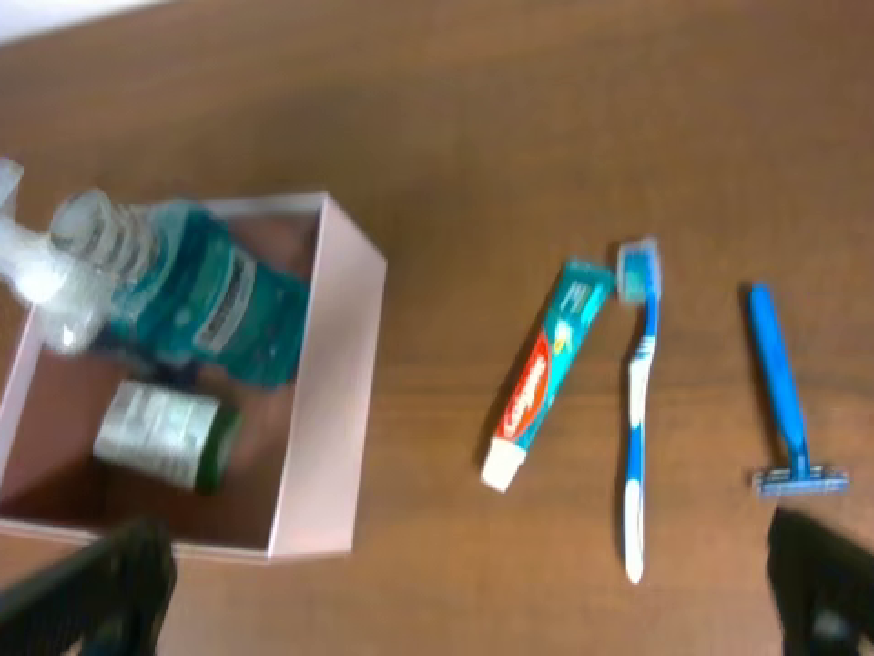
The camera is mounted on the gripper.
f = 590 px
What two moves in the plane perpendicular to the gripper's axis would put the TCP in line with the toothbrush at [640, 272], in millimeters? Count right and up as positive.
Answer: [108, -46]
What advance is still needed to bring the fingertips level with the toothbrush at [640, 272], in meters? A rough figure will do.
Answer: 0.26
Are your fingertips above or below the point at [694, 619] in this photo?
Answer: above
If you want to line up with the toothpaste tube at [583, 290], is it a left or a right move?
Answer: right
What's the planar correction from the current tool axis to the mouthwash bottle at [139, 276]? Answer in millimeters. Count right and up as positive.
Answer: [-150, -23]
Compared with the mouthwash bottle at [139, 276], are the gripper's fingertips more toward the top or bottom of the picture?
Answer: bottom
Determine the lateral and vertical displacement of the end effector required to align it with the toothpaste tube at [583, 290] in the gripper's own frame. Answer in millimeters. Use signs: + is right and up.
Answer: [75, -58]
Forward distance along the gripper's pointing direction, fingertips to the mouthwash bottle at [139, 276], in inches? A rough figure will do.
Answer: 7
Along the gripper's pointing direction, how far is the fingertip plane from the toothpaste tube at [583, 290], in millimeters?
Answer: 262
